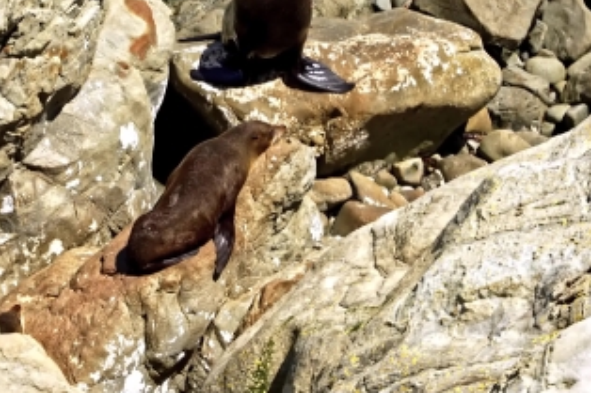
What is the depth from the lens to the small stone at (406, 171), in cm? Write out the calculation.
Edges: (391, 169), (424, 169)
Real size parallel to the image plane ≈ 30.9 cm
Size in pixels = 424 - 391 = 33 px
Focal length ≈ 1020 px
Distance from the camera = focal length × real size / size in pixels = 1020 × 30.9 / 33 = 955.1 cm
